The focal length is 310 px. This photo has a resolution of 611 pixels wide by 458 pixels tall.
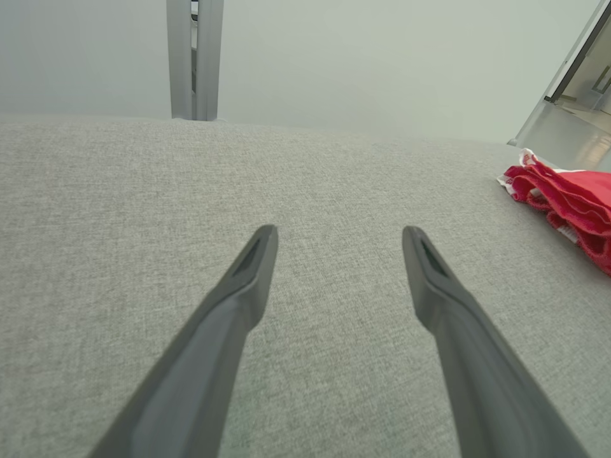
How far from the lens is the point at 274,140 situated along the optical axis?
0.294 metres

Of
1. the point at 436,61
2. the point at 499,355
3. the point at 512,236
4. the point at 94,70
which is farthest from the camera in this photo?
the point at 436,61

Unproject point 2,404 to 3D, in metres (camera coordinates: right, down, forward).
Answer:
(-0.095, 0.056, 0.100)

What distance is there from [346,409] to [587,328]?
0.584 ft

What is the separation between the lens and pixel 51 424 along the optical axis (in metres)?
0.099

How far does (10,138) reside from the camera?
20.6 centimetres

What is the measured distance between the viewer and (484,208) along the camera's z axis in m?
0.269

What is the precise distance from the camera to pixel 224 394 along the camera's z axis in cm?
7.0

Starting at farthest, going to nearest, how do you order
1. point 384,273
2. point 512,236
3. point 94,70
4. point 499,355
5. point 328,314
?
1. point 94,70
2. point 512,236
3. point 384,273
4. point 328,314
5. point 499,355

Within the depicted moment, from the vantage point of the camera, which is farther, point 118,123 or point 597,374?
point 118,123

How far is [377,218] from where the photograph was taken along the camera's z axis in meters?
0.217

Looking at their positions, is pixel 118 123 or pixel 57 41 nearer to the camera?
pixel 118 123

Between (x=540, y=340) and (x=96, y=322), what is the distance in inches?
8.73

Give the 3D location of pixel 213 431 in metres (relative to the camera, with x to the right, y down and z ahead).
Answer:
(-0.018, 0.041, 0.064)

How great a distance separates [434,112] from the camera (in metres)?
0.780

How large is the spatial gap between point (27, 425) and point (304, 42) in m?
0.615

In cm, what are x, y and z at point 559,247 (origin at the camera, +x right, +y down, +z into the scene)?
(22.2, 1.6, 25.0)

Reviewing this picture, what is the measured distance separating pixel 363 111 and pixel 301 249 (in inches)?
24.07

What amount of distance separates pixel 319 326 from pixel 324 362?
0.056 ft

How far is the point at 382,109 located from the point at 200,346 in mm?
749

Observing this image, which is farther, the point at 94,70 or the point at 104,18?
the point at 94,70

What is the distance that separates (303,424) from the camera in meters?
0.113

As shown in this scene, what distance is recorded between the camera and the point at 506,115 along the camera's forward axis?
0.886 m
